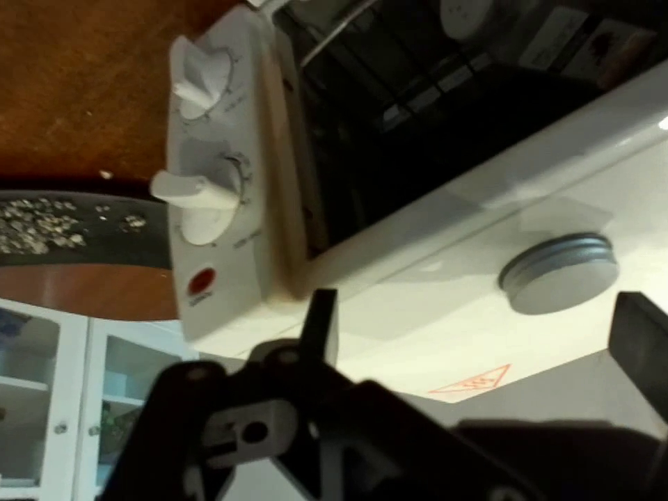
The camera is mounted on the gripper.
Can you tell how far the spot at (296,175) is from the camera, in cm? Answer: 21.0
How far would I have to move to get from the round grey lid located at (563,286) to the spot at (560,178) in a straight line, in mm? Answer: 50
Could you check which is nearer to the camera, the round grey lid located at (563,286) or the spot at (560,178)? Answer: spot at (560,178)
